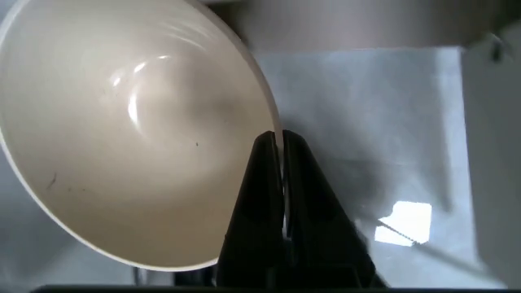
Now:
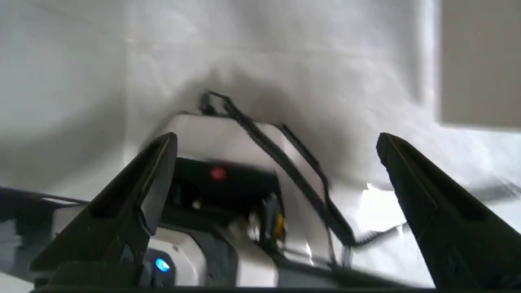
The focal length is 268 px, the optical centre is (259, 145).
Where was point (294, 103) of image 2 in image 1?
[314, 143]
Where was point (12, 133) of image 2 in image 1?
[14, 216]
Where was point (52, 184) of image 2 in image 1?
[62, 256]
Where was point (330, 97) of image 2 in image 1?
[354, 134]
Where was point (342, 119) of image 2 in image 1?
[369, 157]
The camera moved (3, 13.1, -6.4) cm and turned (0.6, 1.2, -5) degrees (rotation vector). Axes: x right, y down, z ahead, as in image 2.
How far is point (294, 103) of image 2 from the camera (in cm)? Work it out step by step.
Same point in image 1: (314, 143)
Lens distortion: small
With the camera's turn undone = (314, 143) rotated by (-0.6, -1.2, 5) degrees = (308, 150)
Shift in y = 150 − 103 = 47 px
Pixels from centre = 150 − 145 = 5 px
Depth = (focal length × move down − pixels from centre × move ahead) ÷ shift = (268 × 13.1 − 5 × (-6.4)) ÷ 47 = (3510.8 − (-32)) ÷ 47 = 3542.8 ÷ 47 = 75.4 cm
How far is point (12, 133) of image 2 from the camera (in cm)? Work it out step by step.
Same point in image 1: (14, 216)
Lens distortion: small
With the camera's turn undone = (14, 216) rotated by (-0.6, -1.2, 5) degrees = (-3, 198)
Shift in y = 198 − 133 = 65 px
Pixels from centre = 198 − 145 = 53 px
Depth = (focal length × move down − pixels from centre × move ahead) ÷ shift = (268 × 13.1 − 53 × (-6.4)) ÷ 65 = (3510.8 − (-339.2)) ÷ 65 = 3850 ÷ 65 = 59.2 cm
